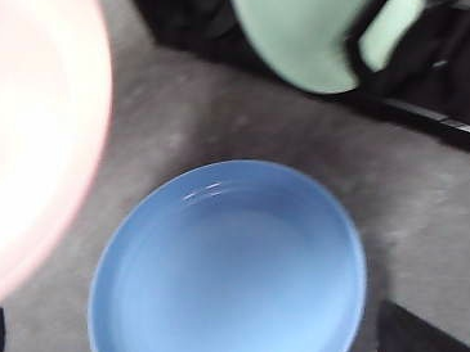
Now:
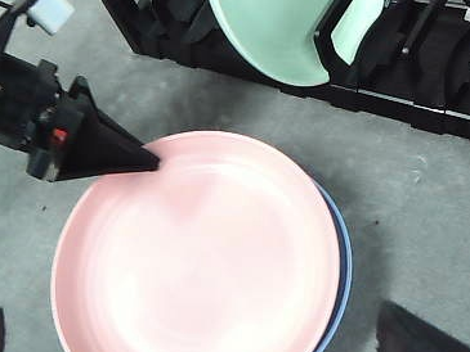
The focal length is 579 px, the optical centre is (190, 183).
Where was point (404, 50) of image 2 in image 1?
[438, 63]
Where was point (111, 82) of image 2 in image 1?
[128, 74]
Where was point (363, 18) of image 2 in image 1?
[396, 22]
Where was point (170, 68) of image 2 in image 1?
[190, 62]
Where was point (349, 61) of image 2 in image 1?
[377, 67]
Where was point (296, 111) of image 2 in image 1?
[318, 117]
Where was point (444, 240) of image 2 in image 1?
[466, 270]
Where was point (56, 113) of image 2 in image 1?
moved
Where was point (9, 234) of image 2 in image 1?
hidden
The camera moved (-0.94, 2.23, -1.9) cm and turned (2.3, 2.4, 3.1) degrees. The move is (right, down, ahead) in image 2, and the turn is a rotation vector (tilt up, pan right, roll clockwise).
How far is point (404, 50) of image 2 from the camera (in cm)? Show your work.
In image 1: (438, 63)
Lens distortion: small
With the camera's turn undone = (438, 63) rotated by (-2.3, -2.4, -3.1) degrees = (402, 77)
Parallax in y = 77 - 50 = 27 px
Pixels from centre = 77 - 183 = -106 px
Depth = (focal length * move down - pixels from centre * move ahead) / parallax = (579 * 2.23 - (-106) * (-1.9)) / 27 = (1291.17 - 201.4) / 27 = 1089.77 / 27 = 40.4 cm
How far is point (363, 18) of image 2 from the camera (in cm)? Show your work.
In image 1: (396, 22)
Lens distortion: small
With the camera's turn undone = (396, 22) rotated by (-2.3, -2.4, -3.1) degrees = (359, 39)
Parallax in y = 39 - 18 = 21 px
Pixels from centre = 39 - 183 = -144 px
Depth = (focal length * move down - pixels from centre * move ahead) / parallax = (579 * 2.23 - (-144) * (-1.9)) / 21 = (1291.17 - 273.6) / 21 = 1017.57 / 21 = 48.5 cm
